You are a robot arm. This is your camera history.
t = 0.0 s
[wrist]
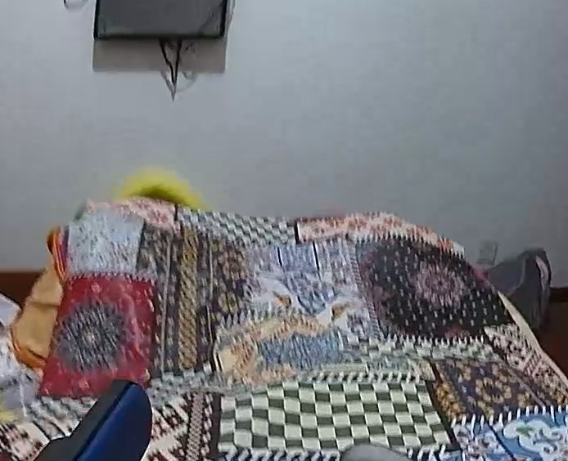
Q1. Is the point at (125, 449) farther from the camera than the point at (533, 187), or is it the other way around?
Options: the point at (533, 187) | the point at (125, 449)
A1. the point at (533, 187)

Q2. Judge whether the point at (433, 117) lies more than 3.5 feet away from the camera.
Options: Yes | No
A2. Yes

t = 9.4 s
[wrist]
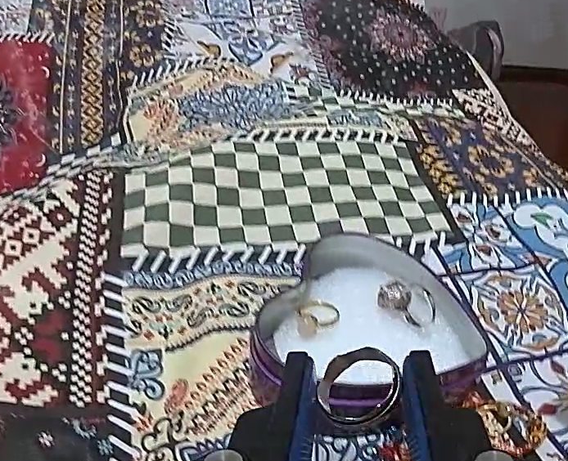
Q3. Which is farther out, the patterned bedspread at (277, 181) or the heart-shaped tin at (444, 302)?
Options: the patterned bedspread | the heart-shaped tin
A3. the patterned bedspread

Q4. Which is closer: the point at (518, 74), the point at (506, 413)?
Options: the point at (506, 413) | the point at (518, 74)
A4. the point at (506, 413)

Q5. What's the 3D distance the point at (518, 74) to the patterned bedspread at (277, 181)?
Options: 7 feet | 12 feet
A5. 7 feet

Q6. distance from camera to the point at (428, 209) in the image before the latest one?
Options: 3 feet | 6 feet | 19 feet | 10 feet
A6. 6 feet

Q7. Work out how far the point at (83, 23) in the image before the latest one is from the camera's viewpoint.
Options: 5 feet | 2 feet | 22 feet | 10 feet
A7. 5 feet

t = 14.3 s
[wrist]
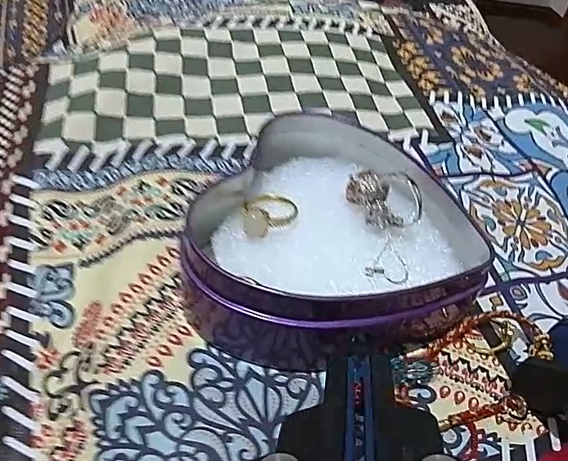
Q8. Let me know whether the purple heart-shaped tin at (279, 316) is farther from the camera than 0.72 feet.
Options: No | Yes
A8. No

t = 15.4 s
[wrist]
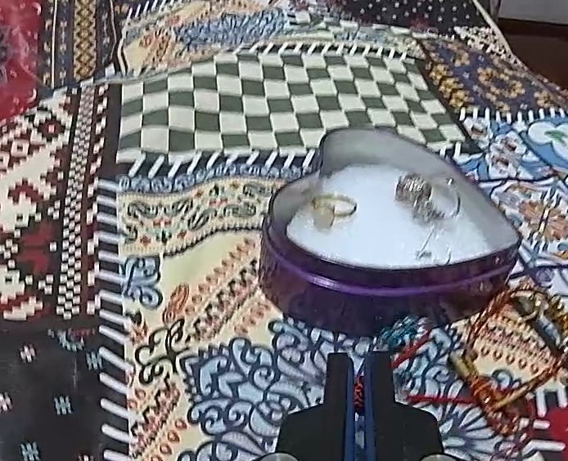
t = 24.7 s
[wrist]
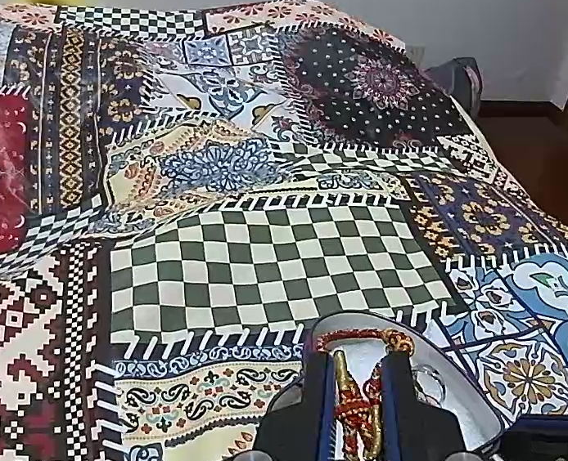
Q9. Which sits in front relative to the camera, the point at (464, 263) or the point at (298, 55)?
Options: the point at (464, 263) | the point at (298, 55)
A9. the point at (464, 263)

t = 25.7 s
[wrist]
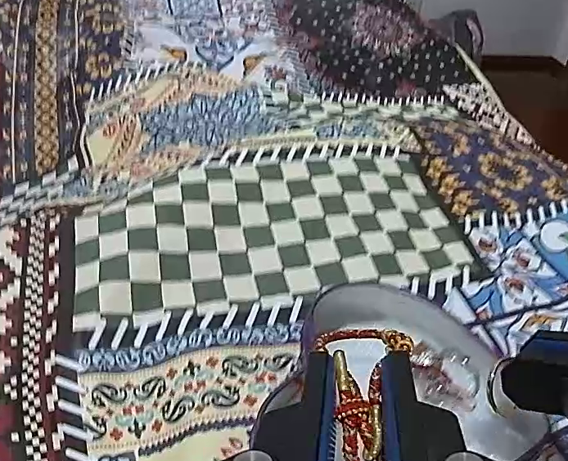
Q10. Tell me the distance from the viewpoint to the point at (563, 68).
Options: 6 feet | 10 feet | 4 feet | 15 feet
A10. 6 feet

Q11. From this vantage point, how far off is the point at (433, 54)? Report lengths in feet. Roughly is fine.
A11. 2 feet.

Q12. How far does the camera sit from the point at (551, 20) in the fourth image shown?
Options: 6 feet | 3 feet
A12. 6 feet

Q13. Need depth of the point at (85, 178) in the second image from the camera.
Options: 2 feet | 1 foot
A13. 1 foot

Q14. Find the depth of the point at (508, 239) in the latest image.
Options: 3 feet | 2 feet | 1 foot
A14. 1 foot

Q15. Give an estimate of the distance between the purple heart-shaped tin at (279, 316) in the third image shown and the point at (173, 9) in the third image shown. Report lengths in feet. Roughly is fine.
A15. 1 foot.

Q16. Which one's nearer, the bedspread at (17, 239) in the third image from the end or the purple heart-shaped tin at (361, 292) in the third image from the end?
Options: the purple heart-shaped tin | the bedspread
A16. the purple heart-shaped tin

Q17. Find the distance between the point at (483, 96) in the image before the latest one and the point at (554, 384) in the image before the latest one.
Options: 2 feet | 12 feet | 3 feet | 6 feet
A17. 6 feet

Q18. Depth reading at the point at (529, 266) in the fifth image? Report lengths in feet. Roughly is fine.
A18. 1 foot.

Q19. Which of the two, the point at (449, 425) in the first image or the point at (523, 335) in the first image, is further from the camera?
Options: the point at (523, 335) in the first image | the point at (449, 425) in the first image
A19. the point at (523, 335) in the first image

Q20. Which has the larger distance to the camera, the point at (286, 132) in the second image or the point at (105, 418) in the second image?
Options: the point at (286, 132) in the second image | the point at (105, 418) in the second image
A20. the point at (286, 132) in the second image

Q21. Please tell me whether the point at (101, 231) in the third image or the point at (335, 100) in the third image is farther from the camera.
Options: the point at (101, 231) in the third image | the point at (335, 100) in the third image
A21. the point at (335, 100) in the third image

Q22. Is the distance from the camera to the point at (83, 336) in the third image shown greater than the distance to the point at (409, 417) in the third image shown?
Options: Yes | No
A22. Yes

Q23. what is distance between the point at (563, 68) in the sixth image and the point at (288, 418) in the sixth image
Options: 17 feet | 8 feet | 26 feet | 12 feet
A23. 8 feet

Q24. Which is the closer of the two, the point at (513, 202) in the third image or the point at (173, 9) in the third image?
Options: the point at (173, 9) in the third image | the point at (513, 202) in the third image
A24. the point at (513, 202) in the third image

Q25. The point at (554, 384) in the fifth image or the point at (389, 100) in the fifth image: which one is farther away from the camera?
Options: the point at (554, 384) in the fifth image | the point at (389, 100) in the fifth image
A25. the point at (389, 100) in the fifth image

